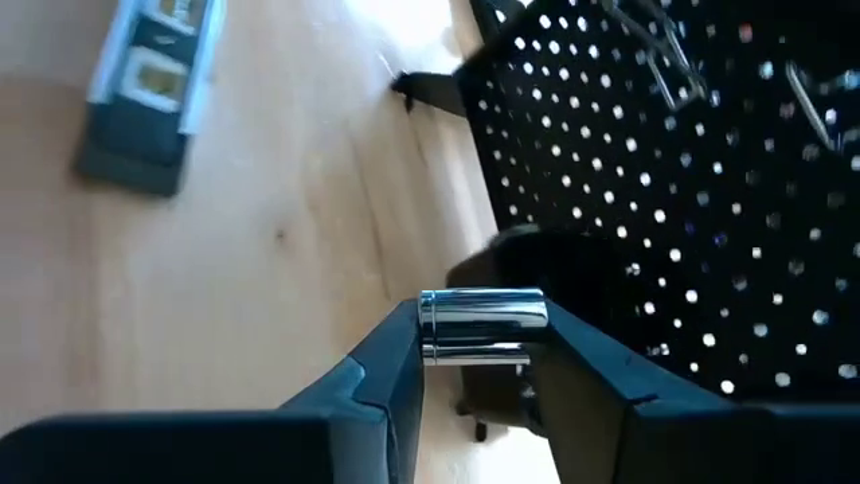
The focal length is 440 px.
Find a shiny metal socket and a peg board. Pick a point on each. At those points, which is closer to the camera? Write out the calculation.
Shiny metal socket: at (483, 327), depth ≈ 9.4 cm
Peg board: at (672, 202), depth ≈ 26.1 cm
Comparison: 9.4 < 26.1
Closer to the camera: shiny metal socket
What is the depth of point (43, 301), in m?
0.160
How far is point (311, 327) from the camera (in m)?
0.230
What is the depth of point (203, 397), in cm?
18.4
